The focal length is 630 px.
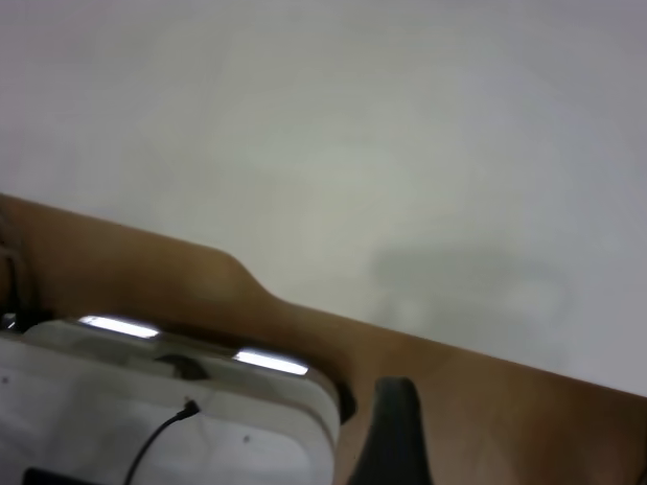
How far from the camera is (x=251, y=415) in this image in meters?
0.413

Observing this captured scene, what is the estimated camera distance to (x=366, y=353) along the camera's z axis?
0.473 meters

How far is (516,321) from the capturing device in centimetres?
46.7

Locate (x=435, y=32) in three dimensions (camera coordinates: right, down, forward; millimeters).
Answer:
(82, -154, 473)

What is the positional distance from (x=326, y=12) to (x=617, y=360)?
33.1cm

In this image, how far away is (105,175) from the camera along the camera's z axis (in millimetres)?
483

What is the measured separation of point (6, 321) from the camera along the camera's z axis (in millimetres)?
488

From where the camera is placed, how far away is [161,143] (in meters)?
0.482

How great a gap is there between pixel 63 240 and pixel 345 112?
0.771 feet

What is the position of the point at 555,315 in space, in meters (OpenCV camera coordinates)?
(0.168, 0.053, 0.465)

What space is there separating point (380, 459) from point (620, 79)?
1.479 ft

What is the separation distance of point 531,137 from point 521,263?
0.093m

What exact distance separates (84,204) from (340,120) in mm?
204

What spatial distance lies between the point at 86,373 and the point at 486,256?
292 millimetres

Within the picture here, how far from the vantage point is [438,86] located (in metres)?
0.472

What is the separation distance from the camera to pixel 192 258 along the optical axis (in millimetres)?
478

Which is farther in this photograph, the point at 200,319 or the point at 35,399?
the point at 200,319

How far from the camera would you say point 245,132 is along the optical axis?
0.479 metres

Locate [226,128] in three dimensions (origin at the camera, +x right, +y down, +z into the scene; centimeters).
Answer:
(-7.3, -8.6, 48.0)

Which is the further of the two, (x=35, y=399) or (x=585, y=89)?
(x=585, y=89)
